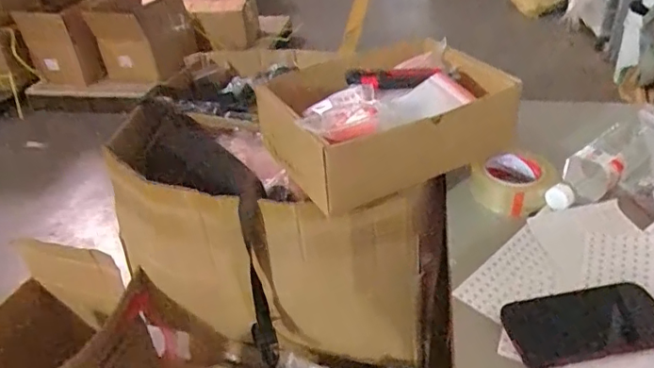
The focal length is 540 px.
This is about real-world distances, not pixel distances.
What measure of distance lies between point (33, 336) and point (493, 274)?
97.6 cm

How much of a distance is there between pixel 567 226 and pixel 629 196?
124mm

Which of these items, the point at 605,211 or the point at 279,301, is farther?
the point at 279,301

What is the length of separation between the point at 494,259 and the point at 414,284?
187 mm

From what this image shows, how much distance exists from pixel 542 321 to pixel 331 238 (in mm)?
297

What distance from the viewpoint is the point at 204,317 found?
99.9 centimetres

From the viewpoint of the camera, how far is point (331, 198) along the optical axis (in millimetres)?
691

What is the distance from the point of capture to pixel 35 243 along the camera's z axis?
41.09 inches

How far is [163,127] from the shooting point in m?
1.010

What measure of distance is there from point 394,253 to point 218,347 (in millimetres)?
455

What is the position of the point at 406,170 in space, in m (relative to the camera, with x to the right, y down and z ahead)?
(0.103, -0.018, 0.702)

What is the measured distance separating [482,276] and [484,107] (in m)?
0.213

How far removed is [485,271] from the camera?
0.653 meters

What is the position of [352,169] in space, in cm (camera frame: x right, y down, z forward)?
(3.2, -1.8, 66.5)

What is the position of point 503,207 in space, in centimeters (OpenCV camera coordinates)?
(24.9, 3.3, 76.3)

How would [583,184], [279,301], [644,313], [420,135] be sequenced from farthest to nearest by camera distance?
1. [279,301]
2. [583,184]
3. [420,135]
4. [644,313]

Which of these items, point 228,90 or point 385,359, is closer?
point 385,359

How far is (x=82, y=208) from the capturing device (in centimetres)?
234.0

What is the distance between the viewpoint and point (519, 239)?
0.697 metres

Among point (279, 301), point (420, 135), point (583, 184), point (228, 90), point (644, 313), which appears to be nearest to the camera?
point (644, 313)

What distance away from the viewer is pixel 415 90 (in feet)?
2.467

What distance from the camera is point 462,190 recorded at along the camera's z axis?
76.0cm

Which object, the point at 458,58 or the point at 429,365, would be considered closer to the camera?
the point at 458,58
